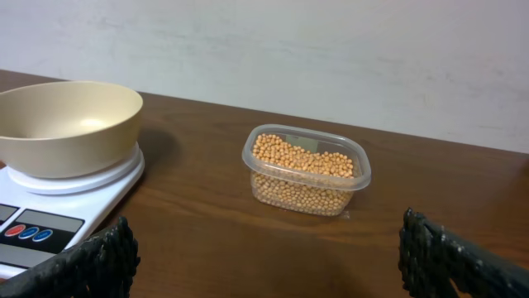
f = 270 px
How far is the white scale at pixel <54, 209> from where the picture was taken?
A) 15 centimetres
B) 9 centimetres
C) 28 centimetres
C) 28 centimetres
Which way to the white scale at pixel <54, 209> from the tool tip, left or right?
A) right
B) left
B) left
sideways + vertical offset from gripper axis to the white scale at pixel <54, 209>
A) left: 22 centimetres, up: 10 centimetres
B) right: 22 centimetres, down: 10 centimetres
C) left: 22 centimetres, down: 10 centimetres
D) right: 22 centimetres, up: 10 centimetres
C) left: 22 centimetres, down: 10 centimetres
